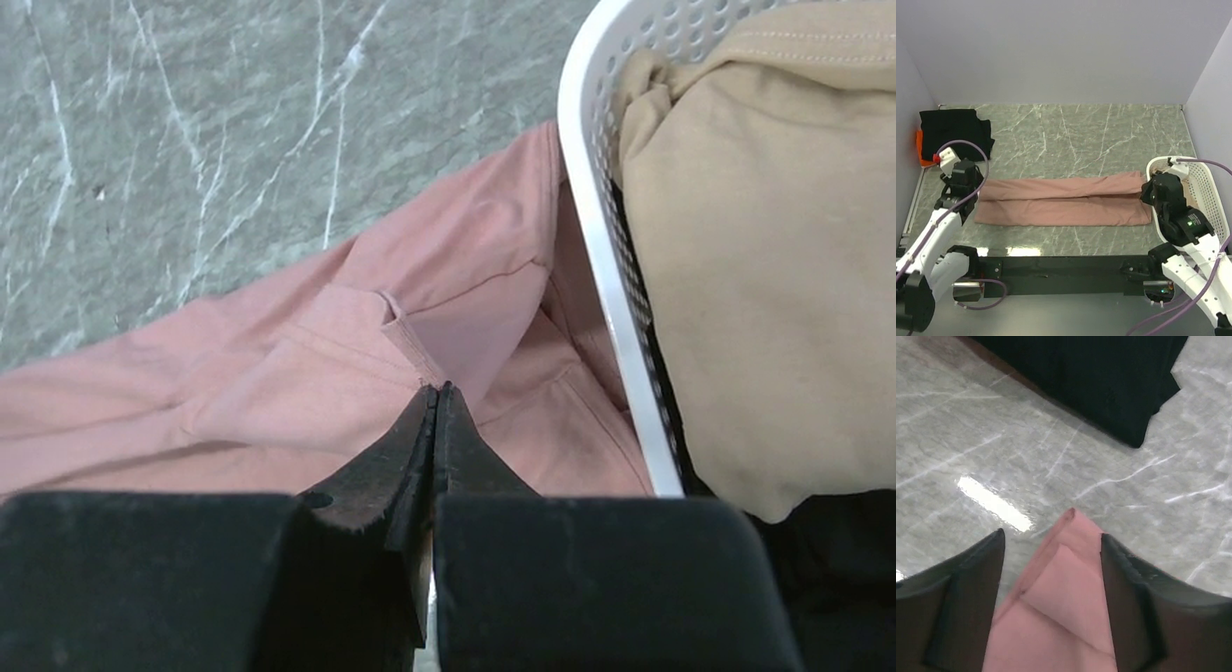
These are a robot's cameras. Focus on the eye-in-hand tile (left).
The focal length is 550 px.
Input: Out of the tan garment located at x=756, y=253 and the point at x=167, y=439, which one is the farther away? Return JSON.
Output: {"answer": "point at x=167, y=439"}
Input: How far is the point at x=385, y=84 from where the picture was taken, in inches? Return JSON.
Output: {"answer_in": 14.3}
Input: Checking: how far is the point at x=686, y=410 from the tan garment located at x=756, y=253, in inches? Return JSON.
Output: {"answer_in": 2.7}
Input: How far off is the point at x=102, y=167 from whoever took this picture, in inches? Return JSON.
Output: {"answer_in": 17.1}
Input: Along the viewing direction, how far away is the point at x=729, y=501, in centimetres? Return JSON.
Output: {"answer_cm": 20.4}
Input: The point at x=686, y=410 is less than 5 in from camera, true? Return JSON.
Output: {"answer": false}
